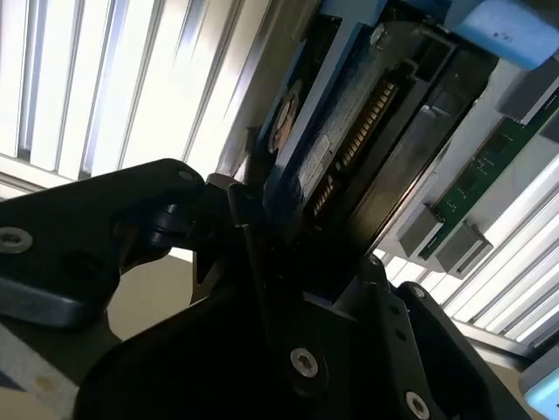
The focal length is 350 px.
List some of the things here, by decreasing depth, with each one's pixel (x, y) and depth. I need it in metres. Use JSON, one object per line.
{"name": "gray metal block", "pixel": [546, 365], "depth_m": 0.319}
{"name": "gray metal block", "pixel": [467, 246], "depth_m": 0.244}
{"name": "gray metal block", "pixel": [426, 224], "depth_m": 0.238}
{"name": "green circuit board", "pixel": [510, 136], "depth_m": 0.208}
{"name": "gray metal block", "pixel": [530, 90], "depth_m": 0.197}

